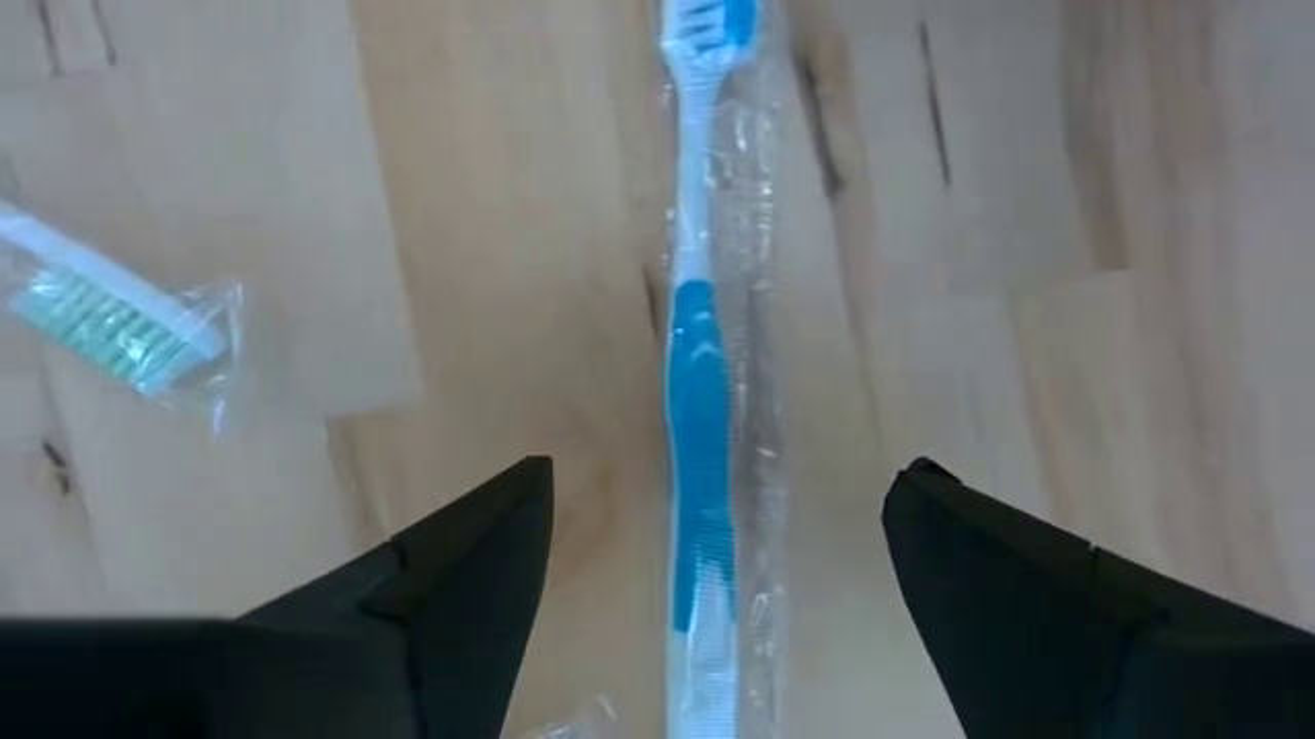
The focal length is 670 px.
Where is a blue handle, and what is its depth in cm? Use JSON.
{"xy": [695, 356], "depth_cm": 11.6}
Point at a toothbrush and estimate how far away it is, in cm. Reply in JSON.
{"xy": [89, 304], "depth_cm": 11.8}
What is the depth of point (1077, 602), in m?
0.064
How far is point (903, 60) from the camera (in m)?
0.118
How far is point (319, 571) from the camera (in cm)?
12.6
